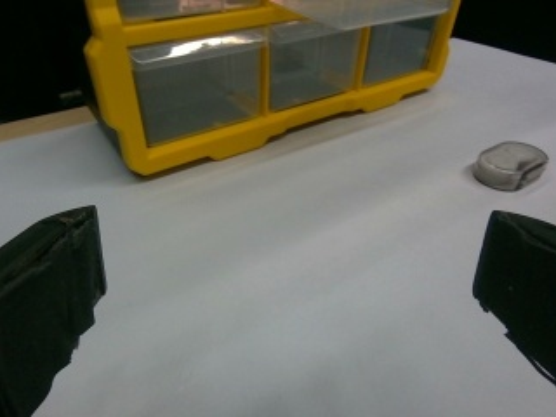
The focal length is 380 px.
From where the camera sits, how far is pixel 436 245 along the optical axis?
26.9cm

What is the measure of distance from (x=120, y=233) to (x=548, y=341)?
253 millimetres

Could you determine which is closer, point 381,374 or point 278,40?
point 381,374

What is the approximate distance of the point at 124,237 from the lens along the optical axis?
0.862ft

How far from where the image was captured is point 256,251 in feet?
0.85

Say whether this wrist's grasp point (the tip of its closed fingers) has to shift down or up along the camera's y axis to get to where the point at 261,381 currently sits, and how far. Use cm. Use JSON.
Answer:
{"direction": "down", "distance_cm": 8.0}

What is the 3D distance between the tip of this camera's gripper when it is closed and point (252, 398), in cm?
11.0

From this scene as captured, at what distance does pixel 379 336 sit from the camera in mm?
212

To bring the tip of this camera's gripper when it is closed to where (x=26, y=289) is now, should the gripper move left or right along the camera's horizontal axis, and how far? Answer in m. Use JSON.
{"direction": "left", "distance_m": 0.044}

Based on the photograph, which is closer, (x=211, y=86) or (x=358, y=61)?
(x=211, y=86)

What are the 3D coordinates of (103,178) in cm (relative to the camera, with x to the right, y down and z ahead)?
(-15.1, -2.6, 31.6)

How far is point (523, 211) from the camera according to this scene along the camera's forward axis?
0.30 metres

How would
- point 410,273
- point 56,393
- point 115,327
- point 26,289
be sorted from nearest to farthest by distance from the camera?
1. point 26,289
2. point 56,393
3. point 115,327
4. point 410,273

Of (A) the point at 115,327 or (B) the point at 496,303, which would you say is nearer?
(B) the point at 496,303

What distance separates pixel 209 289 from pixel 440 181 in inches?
8.58

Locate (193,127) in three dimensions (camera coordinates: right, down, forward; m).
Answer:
(-0.073, -0.070, 0.321)

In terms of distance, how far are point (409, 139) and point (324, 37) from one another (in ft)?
0.43

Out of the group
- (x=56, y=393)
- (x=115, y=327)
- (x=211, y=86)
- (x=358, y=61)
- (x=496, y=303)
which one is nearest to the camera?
(x=496, y=303)

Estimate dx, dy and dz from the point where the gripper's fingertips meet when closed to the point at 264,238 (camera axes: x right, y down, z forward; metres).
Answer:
(-0.012, 0.014, 0.154)

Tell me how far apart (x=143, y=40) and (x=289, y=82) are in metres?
0.15

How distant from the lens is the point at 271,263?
25.0 centimetres

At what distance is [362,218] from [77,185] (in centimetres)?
23.5

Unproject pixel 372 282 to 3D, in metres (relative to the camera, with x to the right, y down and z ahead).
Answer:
(0.059, 0.047, 0.242)

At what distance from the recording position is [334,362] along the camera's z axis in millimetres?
199

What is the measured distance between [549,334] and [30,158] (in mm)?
389

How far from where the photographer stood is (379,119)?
41.8 centimetres

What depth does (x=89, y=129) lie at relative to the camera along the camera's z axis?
380 mm
